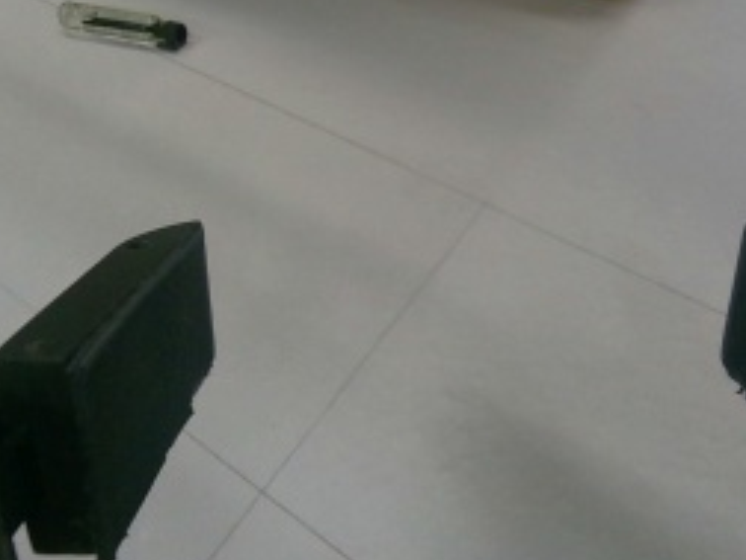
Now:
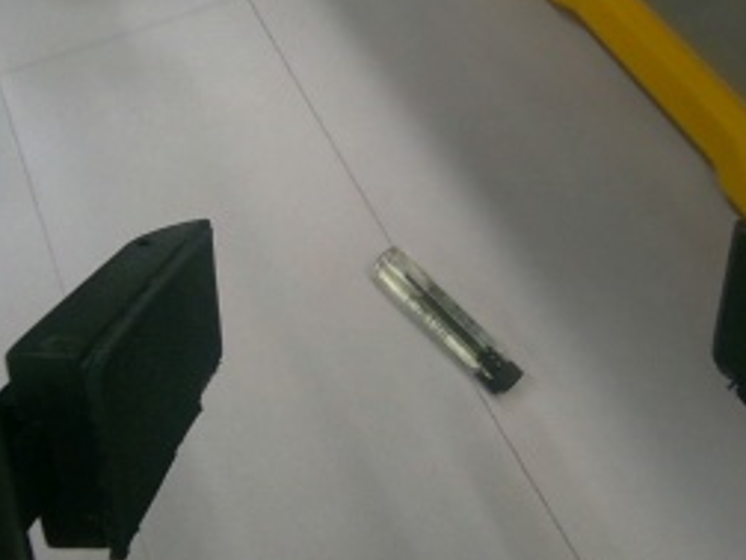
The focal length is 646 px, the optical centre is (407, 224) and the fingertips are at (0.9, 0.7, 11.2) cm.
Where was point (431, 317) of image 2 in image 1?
[110, 33]
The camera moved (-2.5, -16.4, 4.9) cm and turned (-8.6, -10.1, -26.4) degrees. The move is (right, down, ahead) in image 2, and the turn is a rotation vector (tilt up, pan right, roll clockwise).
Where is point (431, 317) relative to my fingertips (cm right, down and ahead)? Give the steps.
In image 1: (110, 33)
Lens distortion: small
With the camera's turn undone = (110, 33) rotated by (8.6, 10.1, 26.4) degrees = (357, -154)
Parallax in y = -154 - 317 = -471 px
Pixels from centre = -154 - 224 = -378 px
Depth = (focal length * move down - pixels from centre * move ahead) / parallax = (646 * (-16.4) - (-378) * 4.9) / (-471) = (-10594.4 - (-1852.2)) / (-471) = -8742.2 / (-471) = 18.6 cm
Right of the camera = (x - centre x) * depth / focal length = (431 - 407) * 18.6 / 646 = 0.7 cm
Down from the camera = (y - centre y) * depth / focal length = (317 - 224) * 18.6 / 646 = 2.7 cm
Offset = (right, down, depth) - fingertips = (0.7, 2.7, 18.6) - (0.9, 0.7, 11.2) = (-0.2, 2.0, 7.4) cm
Between the fingers? no
